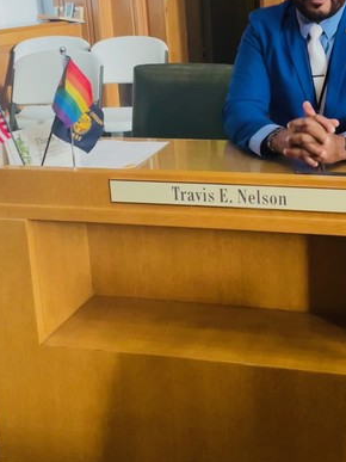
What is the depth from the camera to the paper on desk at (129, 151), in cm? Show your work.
Edge pixels: (80, 165), (167, 142)
True size across the line of sight ≈ 24.1 cm
Size in pixels = √((167 − 80)² + (165 − 142)²) = 90 px
Focal length ≈ 710 px
Distance = focal length × true size ÷ size in pixels = 710 × 24.1 ÷ 90 = 190.1 cm
